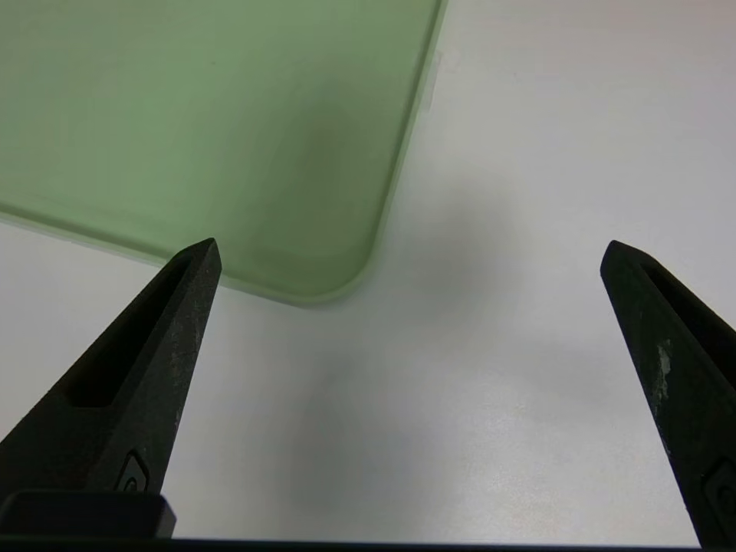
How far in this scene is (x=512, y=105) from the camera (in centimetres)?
24.9

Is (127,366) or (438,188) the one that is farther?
(438,188)

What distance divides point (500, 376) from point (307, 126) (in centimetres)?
15.8

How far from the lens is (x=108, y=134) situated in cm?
26.7

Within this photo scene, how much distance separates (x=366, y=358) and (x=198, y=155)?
137 mm

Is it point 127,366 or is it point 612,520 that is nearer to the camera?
point 127,366

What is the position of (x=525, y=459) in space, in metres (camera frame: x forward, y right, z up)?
(0.231, 0.073, -0.086)

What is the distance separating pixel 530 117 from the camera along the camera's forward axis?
0.812ft

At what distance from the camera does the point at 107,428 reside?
6.7 centimetres

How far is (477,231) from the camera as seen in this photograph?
9.62 inches

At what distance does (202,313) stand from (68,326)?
0.637 feet

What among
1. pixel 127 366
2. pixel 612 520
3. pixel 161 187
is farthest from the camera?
pixel 161 187

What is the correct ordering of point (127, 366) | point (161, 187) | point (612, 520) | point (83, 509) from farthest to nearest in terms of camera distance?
point (161, 187) > point (612, 520) > point (127, 366) > point (83, 509)

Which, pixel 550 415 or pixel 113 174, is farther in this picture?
pixel 113 174

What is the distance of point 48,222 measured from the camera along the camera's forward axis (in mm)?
266

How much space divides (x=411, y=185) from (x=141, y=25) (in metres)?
0.174

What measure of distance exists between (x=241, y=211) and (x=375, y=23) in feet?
0.396

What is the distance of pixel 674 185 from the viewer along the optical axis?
237 millimetres

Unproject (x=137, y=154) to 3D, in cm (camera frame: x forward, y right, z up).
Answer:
(26.4, -12.3, 6.5)

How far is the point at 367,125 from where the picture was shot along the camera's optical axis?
0.254m

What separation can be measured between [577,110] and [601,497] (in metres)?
0.184

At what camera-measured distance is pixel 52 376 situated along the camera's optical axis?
258 millimetres

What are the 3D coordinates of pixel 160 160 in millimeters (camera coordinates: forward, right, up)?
(263, -110, 61)
